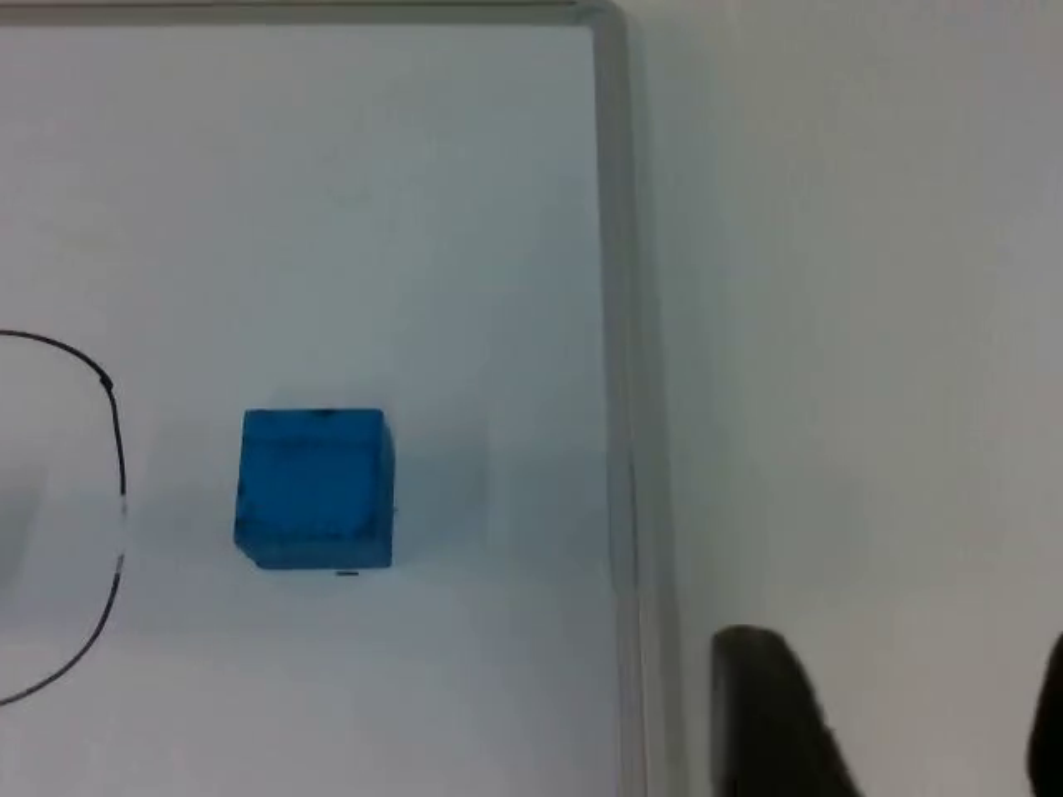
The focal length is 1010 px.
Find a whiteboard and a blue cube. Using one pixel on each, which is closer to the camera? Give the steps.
Whiteboard: at (259, 215), depth ~ 45.4 cm
Blue cube: at (316, 497), depth ~ 35.1 cm
Compare the depths: 35.1 < 45.4
Closer to the camera: blue cube
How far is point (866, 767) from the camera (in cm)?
37.2
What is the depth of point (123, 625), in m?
0.387
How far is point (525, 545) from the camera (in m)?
0.397
